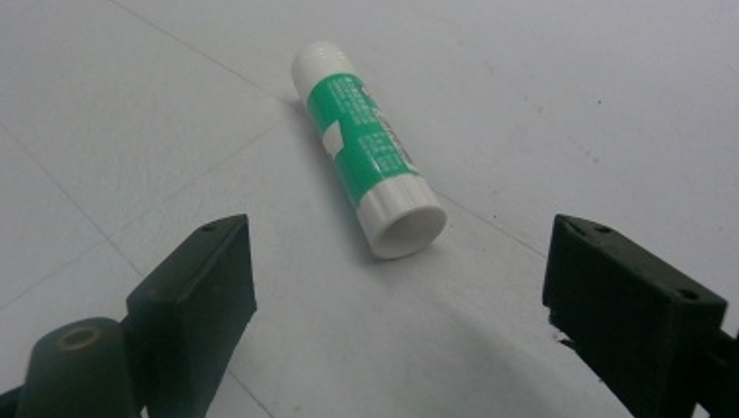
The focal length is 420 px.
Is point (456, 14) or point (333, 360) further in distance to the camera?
point (456, 14)

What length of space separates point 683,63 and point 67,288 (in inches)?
11.35

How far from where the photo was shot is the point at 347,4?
0.821 feet

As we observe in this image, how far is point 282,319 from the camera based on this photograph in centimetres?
13.0

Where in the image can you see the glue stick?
(368, 144)

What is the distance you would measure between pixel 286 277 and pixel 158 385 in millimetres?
73

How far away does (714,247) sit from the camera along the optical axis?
0.15 m

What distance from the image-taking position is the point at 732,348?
2.58 inches

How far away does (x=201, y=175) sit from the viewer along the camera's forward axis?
0.17 m

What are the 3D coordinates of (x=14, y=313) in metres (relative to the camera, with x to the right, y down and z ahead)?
(-0.112, 0.033, 0.130)

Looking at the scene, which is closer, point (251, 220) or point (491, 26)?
point (251, 220)

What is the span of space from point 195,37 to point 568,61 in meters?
0.20

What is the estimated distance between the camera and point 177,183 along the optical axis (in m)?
0.16

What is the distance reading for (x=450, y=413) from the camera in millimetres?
115

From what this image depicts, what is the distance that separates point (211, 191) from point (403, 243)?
78mm

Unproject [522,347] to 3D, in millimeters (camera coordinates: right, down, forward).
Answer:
(46, 41, 126)

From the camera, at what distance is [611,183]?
0.17 m

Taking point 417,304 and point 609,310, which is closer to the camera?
point 609,310
